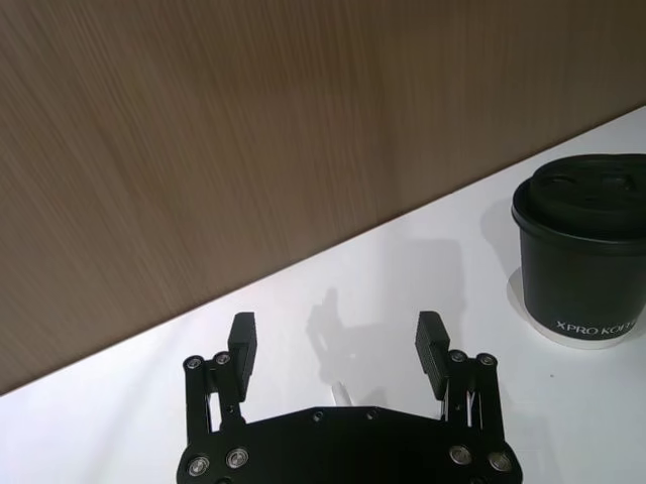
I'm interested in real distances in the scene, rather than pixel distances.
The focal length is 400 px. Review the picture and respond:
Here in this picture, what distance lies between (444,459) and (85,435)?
0.292 m

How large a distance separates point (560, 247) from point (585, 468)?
11.6cm

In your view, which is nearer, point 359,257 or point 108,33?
point 108,33

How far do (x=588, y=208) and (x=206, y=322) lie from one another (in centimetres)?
30.9

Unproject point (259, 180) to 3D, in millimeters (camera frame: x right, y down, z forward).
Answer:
(-56, -57, 357)

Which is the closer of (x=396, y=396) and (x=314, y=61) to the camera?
(x=396, y=396)

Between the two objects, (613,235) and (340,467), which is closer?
(340,467)

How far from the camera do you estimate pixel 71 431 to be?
296 millimetres

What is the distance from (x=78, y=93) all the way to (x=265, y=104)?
0.442ft

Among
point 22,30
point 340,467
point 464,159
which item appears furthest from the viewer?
point 464,159

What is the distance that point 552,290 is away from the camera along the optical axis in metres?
0.245

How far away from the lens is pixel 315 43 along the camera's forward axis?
1.058ft

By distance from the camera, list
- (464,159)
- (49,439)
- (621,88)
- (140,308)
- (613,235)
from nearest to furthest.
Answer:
(613,235) < (49,439) < (140,308) < (464,159) < (621,88)

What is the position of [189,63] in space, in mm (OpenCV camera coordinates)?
(-97, -133, 290)

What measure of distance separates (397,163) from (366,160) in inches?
1.51

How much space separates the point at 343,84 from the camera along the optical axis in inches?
13.72

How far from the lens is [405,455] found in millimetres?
104

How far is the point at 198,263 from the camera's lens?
37.0 cm

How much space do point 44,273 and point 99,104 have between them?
0.472 ft

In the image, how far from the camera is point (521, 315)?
299 millimetres

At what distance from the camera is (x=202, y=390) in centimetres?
14.1

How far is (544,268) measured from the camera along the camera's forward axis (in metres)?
0.240

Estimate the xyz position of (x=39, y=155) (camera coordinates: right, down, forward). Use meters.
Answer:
(-0.198, -0.062, 0.276)
